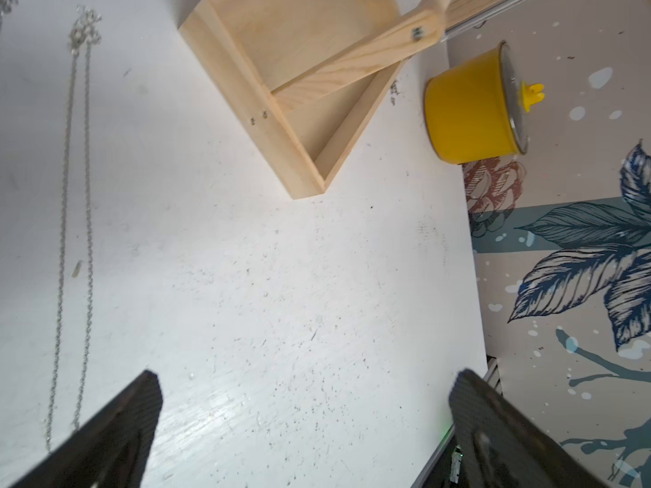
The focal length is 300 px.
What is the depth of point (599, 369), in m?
0.55
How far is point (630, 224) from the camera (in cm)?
51.3
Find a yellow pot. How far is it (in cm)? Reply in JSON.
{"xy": [480, 100], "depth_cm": 45.6}
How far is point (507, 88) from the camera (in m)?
0.43
